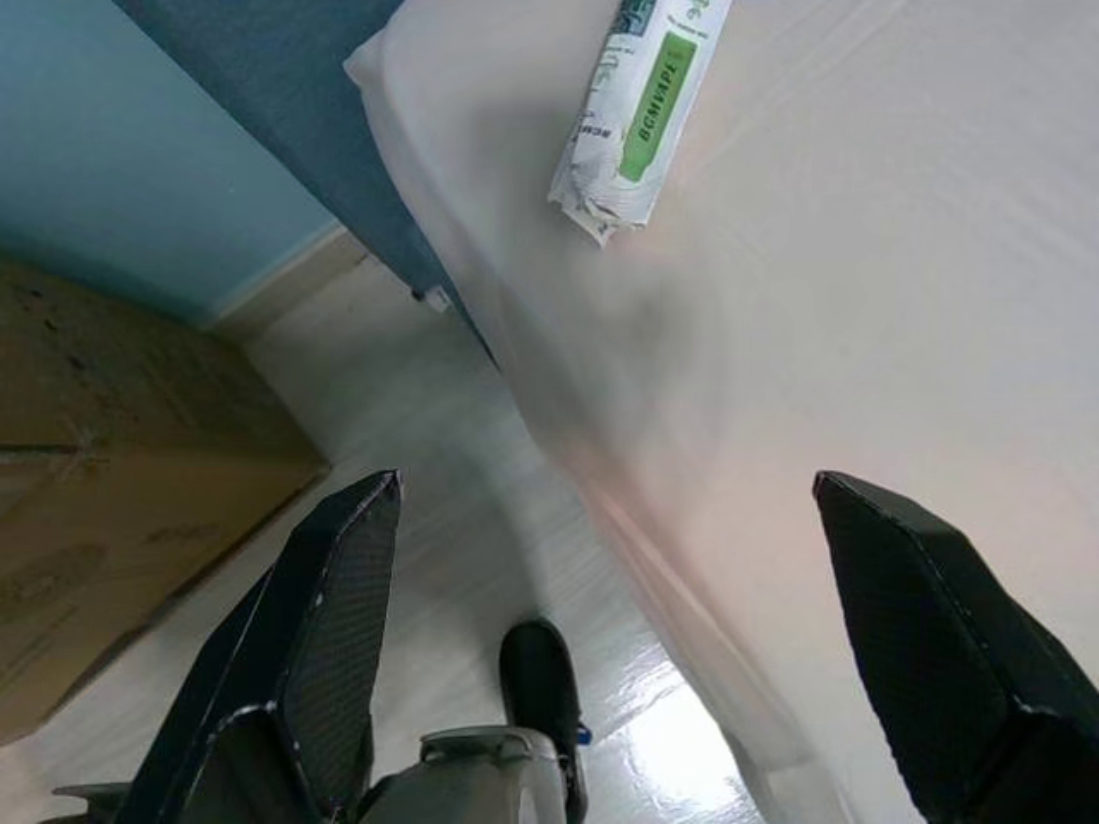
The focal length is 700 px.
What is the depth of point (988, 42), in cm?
29.6
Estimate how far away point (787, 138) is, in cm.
29.8
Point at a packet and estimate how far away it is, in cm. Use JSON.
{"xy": [637, 114], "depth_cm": 30.3}
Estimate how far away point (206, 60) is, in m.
0.348
